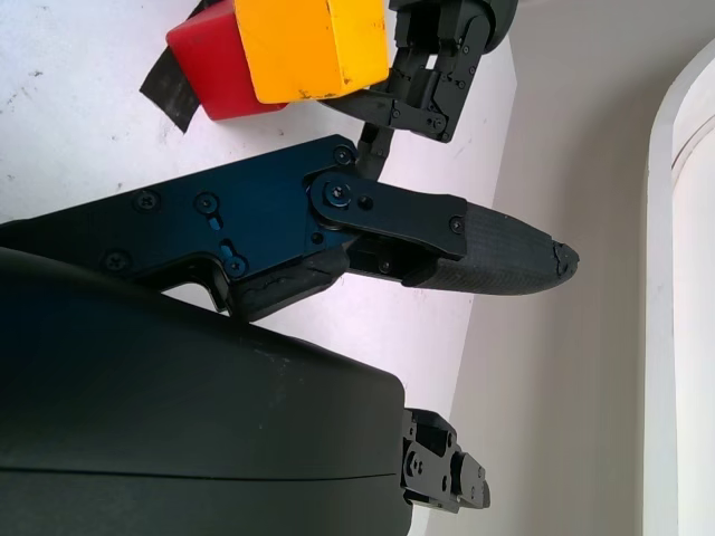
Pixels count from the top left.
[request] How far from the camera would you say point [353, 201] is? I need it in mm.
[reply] about 87 millimeters
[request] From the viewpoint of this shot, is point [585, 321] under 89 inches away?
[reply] yes
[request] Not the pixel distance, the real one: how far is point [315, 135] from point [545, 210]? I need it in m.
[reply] about 0.834 meters
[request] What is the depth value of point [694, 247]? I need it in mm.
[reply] about 841 millimeters
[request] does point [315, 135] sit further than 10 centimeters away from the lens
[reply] yes
